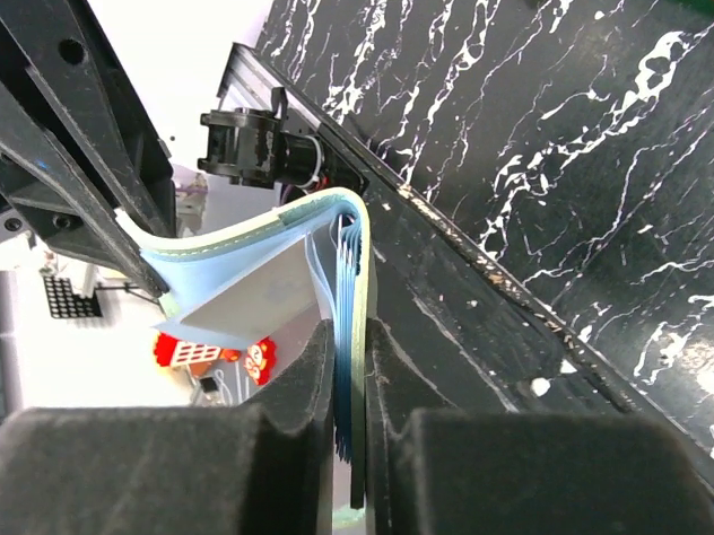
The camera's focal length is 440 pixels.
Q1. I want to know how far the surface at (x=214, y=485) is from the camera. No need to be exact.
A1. 0.03m

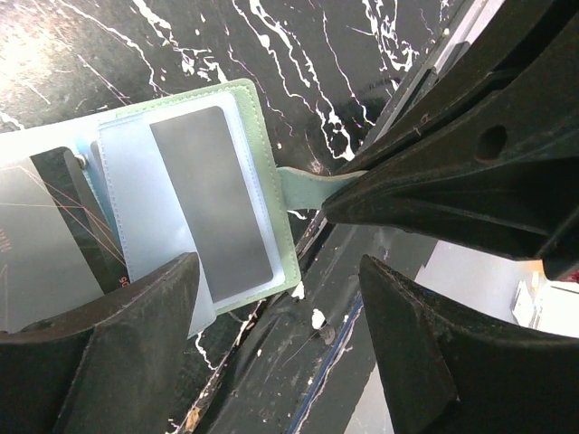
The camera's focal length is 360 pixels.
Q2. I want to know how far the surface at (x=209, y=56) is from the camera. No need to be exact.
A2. 0.18m

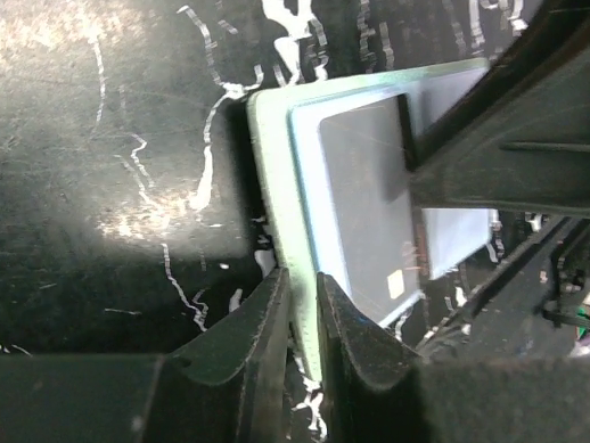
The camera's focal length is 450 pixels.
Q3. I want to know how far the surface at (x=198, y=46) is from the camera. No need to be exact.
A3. 0.13m

